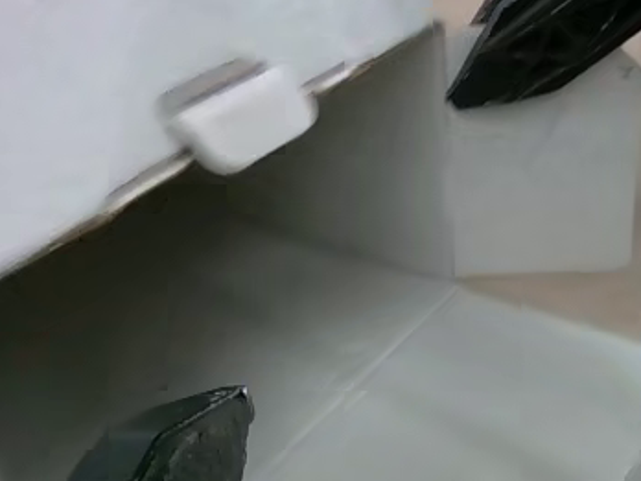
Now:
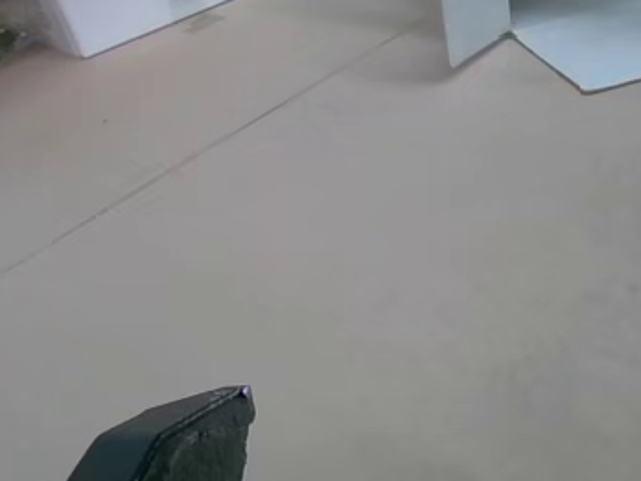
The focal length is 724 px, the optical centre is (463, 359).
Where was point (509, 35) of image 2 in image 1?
hidden
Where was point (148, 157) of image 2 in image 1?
hidden
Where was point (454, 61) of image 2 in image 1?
hidden
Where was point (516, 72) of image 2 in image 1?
hidden
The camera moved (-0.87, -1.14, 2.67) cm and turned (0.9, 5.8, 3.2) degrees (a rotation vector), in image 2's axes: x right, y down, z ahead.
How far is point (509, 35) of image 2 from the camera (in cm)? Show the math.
Same point in image 1: hidden, so can't triangulate
Depth: about 37.2 cm
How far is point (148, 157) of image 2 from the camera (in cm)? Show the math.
Same point in image 1: hidden, so can't triangulate
Depth: about 31.6 cm
